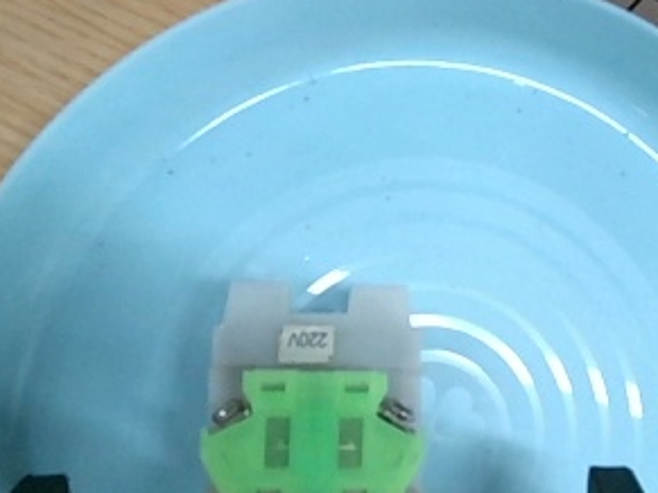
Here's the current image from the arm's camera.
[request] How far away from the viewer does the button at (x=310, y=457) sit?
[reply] 15.0 cm
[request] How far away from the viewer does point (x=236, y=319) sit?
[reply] 16.2 cm
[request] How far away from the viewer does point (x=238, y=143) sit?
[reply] 18.1 cm
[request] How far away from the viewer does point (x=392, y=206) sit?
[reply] 18.5 cm
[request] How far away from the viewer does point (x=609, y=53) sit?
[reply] 17.6 cm
